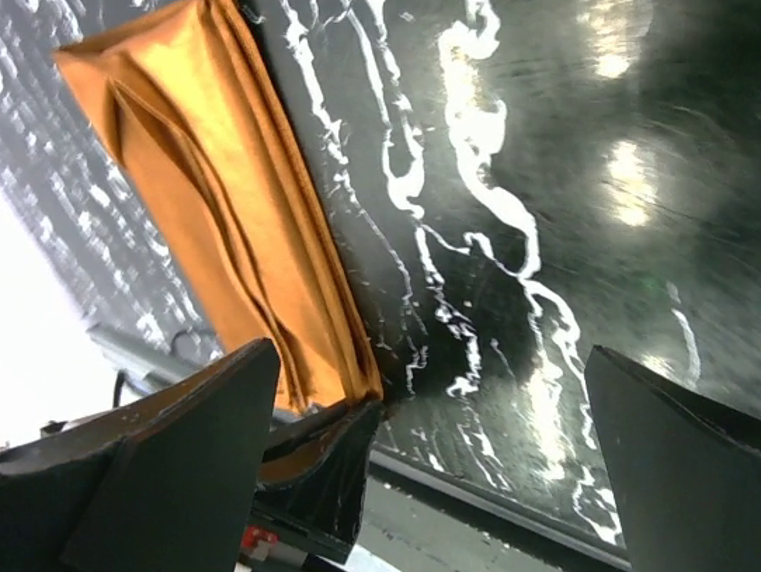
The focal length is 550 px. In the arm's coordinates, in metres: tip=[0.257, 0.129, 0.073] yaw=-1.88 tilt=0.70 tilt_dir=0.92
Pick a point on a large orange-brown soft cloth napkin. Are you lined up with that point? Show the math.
Large orange-brown soft cloth napkin: at (173, 87)
Spot straight below the gripper: (545, 248)
Error right in the picture: about -0.188 m
Error up in the picture: about 0.024 m
Picture right, in the arm's axes = (cos(yaw), sin(yaw)) = (cos(-1.88), sin(-1.88)) = (-0.304, -0.953)
Picture up, in the arm's axes = (-sin(yaw), cos(yaw)) = (0.953, -0.304)
Move = error right * picture right + error up * picture up = -0.188 * (-0.304, -0.953) + 0.024 * (0.953, -0.304) = (0.080, 0.172) m
Goal = tip + move = (0.257, 0.129) + (0.080, 0.172) = (0.337, 0.301) m
Distance to move = sqrt(0.080^2 + 0.172^2) = 0.190 m
Lined up (within 0.02 m)? 0.190 >= 0.02, so no
